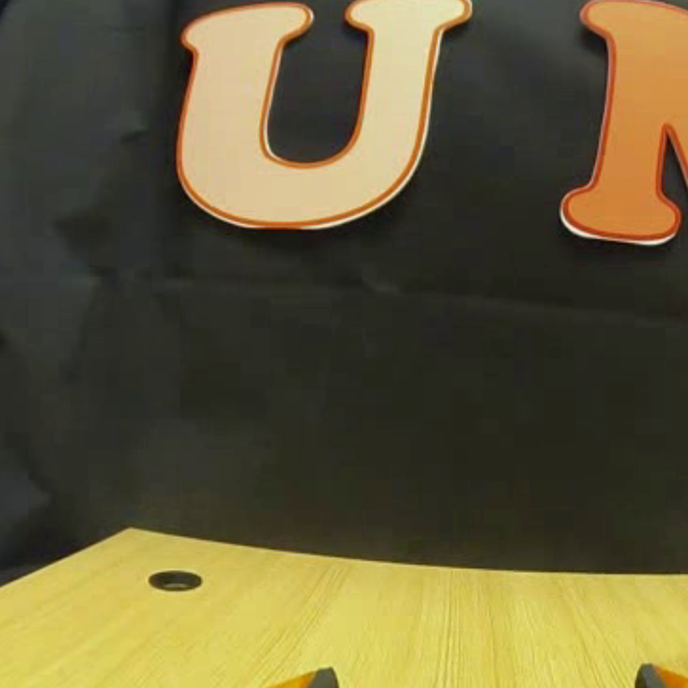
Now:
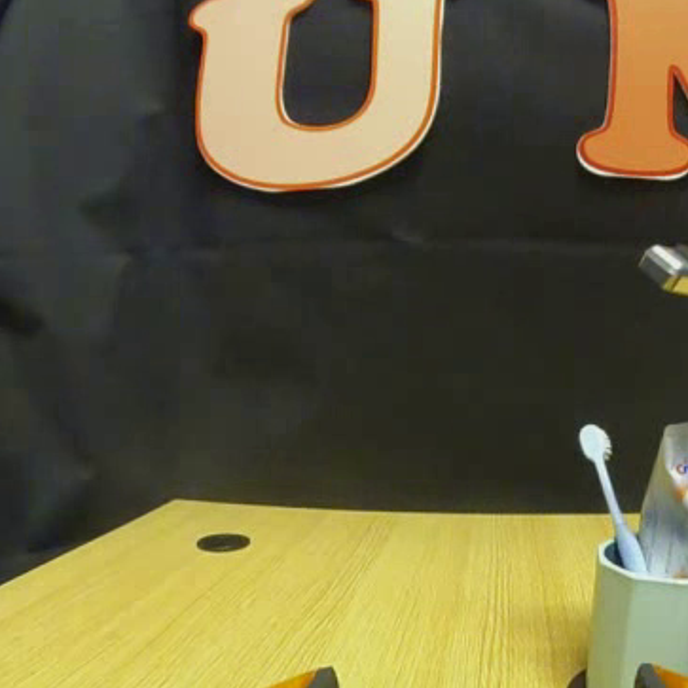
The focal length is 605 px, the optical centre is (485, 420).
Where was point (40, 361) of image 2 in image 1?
[3, 380]
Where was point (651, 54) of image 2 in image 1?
[645, 109]
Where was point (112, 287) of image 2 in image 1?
[80, 310]
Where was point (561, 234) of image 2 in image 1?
[533, 292]
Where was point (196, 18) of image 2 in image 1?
[189, 35]
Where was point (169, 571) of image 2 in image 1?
[122, 607]
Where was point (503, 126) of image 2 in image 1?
[487, 176]
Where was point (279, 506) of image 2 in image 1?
[233, 545]
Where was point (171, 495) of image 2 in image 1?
[125, 526]
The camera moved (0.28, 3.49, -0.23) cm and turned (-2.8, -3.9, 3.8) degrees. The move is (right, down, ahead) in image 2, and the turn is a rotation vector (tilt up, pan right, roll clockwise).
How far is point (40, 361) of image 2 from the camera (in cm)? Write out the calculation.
Match in image 1: (3, 380)
Lens distortion: too large to triangulate
Depth ≈ 55.1 cm
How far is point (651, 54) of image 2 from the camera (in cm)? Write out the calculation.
Match in image 1: (645, 109)
Lens distortion: too large to triangulate
Depth ≈ 51.4 cm
